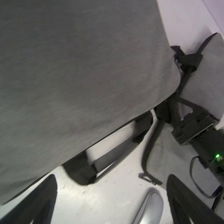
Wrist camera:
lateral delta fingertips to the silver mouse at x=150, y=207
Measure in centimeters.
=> Right: 8.2 centimeters.
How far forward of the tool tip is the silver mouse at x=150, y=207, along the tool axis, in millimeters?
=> 98 millimeters.
